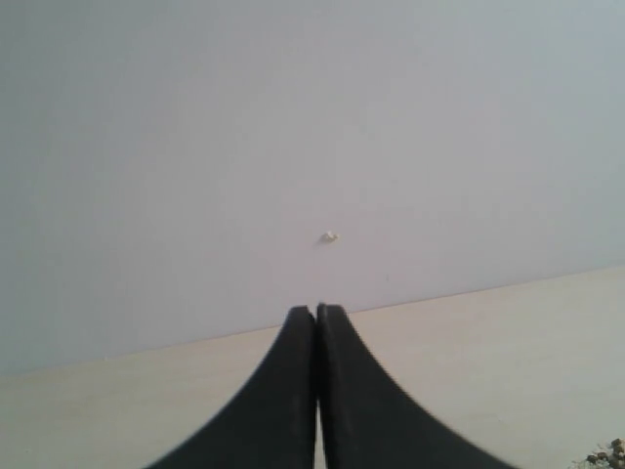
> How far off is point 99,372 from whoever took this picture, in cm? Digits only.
64.2
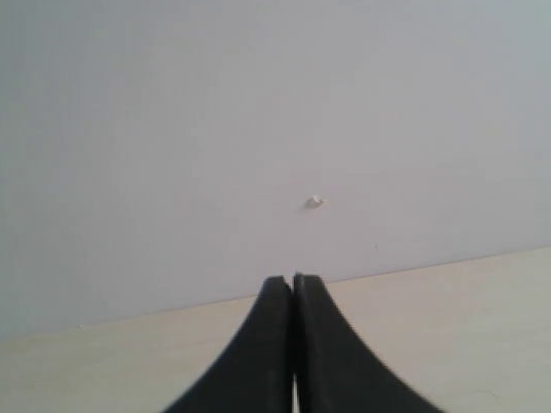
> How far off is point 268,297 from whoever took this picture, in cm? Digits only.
10.6
